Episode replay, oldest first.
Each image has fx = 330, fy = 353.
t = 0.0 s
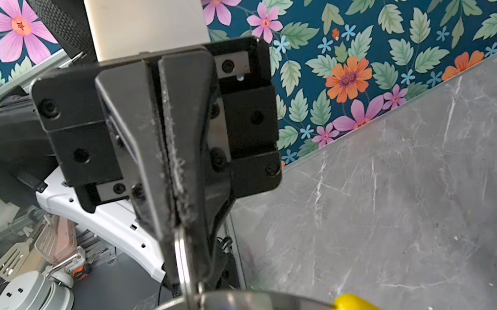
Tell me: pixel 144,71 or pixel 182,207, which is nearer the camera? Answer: It looks like pixel 182,207 is nearer.
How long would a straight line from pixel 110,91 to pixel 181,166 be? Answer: About 0.046 m.
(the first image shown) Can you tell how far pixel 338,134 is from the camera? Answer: The camera is 0.806 m from pixel 338,134.
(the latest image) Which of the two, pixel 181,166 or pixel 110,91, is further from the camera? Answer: pixel 110,91
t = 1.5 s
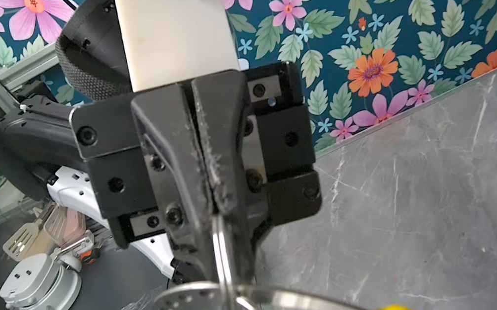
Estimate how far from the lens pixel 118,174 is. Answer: The camera is 0.145 m from pixel 118,174.
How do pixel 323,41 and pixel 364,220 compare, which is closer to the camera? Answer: The closer one is pixel 364,220.
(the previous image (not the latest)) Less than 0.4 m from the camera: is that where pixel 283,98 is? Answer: No.
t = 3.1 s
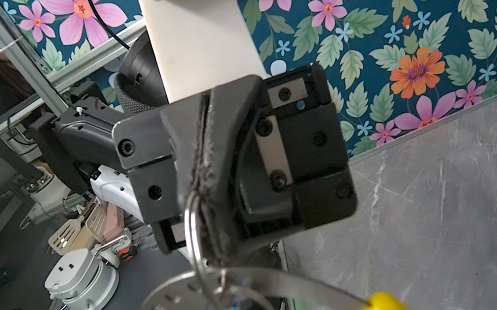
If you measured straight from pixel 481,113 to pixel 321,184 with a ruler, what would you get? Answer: roughly 0.608 m
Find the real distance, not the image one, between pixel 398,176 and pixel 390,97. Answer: Approximately 0.185 m.
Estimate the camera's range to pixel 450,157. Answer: Close to 0.574 m.
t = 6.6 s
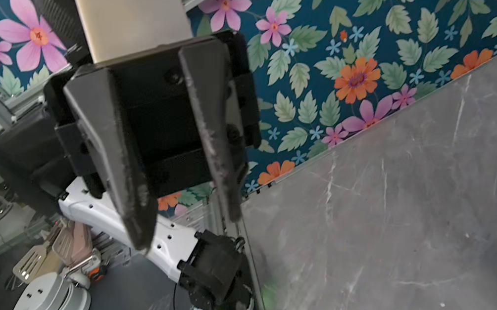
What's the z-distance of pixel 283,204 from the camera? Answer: It's 0.679 m away.
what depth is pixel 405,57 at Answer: The depth is 0.750 m.
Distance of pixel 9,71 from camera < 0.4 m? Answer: No.
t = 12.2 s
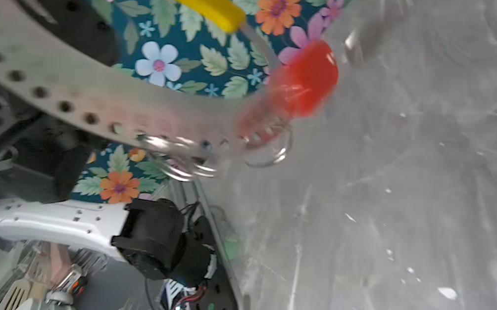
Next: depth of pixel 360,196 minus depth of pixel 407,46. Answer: I'd say -0.090 m.
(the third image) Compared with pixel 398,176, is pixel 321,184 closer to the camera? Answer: Yes.
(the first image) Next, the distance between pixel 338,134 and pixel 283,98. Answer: Looks like 0.169 m.
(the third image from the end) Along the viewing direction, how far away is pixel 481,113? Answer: Depth: 0.616 m.
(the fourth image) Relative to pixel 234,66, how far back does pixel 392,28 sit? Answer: It's 0.537 m deeper.
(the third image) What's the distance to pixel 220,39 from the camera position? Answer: Close to 0.155 m.
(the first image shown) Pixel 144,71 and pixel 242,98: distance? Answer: I get 0.049 m.
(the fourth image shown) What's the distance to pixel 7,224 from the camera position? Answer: About 1.121 m from the camera.
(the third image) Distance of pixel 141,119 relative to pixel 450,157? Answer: I'd say 0.573 m.
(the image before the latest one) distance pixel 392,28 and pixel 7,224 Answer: approx 1.290 m
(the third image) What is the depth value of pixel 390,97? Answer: Its depth is about 0.702 m.
